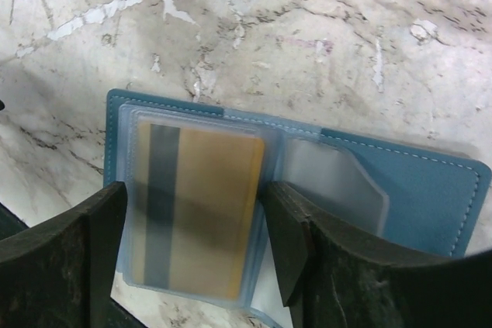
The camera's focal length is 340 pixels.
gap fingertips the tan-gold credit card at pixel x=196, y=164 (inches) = 0.5
